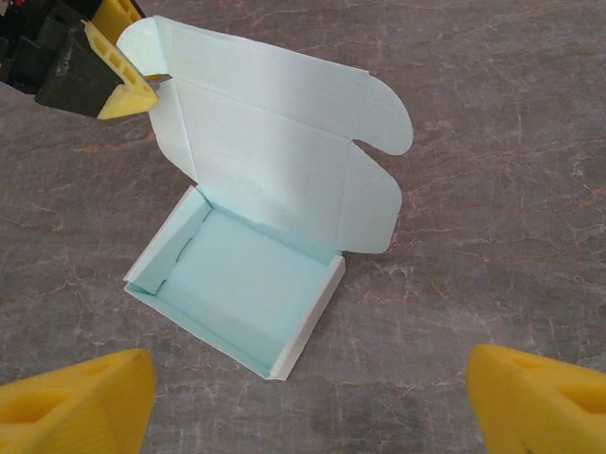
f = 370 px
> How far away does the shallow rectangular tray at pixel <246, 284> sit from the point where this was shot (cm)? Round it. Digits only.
33
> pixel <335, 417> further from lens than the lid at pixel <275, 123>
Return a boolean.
True
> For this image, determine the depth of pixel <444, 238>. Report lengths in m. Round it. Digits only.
0.32
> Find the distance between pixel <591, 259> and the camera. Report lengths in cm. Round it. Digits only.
29
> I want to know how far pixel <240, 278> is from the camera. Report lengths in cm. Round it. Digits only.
33
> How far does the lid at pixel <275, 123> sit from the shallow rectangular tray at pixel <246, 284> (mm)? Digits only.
155
